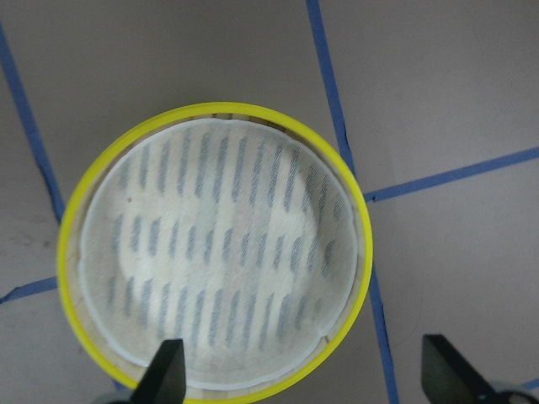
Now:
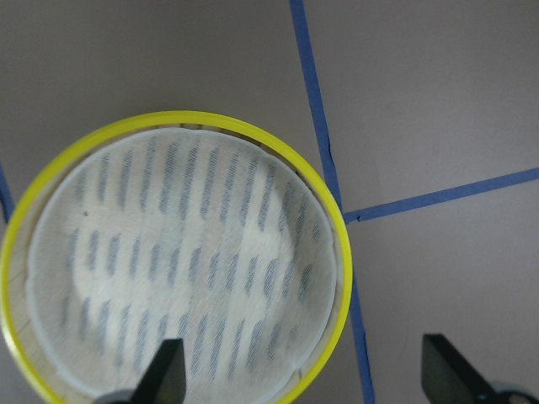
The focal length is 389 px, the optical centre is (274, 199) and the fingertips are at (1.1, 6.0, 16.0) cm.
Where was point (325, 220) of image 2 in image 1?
[346, 199]
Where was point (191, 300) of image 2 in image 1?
[225, 277]
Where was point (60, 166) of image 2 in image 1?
[108, 157]
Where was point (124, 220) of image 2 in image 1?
[163, 205]
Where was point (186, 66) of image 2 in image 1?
[213, 63]
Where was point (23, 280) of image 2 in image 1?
[76, 261]
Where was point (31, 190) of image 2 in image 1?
[85, 179]
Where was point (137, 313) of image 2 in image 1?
[177, 290]
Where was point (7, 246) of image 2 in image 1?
[65, 229]
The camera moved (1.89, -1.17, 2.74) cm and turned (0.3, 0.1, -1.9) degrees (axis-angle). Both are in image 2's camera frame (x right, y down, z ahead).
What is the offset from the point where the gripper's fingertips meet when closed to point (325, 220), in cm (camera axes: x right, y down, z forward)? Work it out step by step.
In image 1: (346, 199)
Lens distortion: small
With the camera's turn undone = (346, 199) rotated by (-0.3, -0.1, 1.9) degrees = (345, 203)
Shift in x = 345 − 325 = 20 px
Pixels from centre = 345 − 274 = 71 px
Depth = (focal length × move right − pixels from centre × move ahead) ÷ shift = (389 × 1.89 − 71 × 2.74) ÷ 20 = (735.21 − 194.54) ÷ 20 = 540.67 ÷ 20 = 27.0 cm
Right of the camera = (x − centre x) × depth ÷ focal length = (325 − 274) × 27.0 ÷ 389 = 3.5 cm
Down from the camera = (y − centre y) × depth ÷ focal length = (220 − 199) × 27.0 ÷ 389 = 1.5 cm
From the fingertips = (right, down, depth) − fingertips = (3.5, 1.5, 27.0) − (1.1, 6.0, 16.0) = (2.4, -4.5, 11.0) cm
Would closing now pinch that exact spot? no
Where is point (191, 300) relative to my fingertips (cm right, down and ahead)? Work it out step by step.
In image 1: (225, 277)
Lens distortion: small
With the camera's turn undone = (225, 277) rotated by (-0.3, -0.1, 1.9) degrees = (222, 277)
Shift in x = 222 − 191 = 31 px
Pixels from centre = 222 − 274 = -52 px
Depth = (focal length × move right − pixels from centre × move ahead) ÷ shift = (389 × 1.89 − (-52) × 2.74) ÷ 31 = (735.21 − (-142.48)) ÷ 31 = 877.69 ÷ 31 = 28.3 cm
Right of the camera = (x − centre x) × depth ÷ focal length = (191 − 274) × 28.3 ÷ 389 = -6.0 cm
Down from the camera = (y − centre y) × depth ÷ focal length = (300 − 199) × 28.3 ÷ 389 = 7.3 cm
From the fingertips = (right, down, depth) − fingertips = (-6.0, 7.3, 28.3) − (1.1, 6.0, 16.0) = (-7.1, 1.3, 12.3) cm
Would closing now pinch that exact spot? no
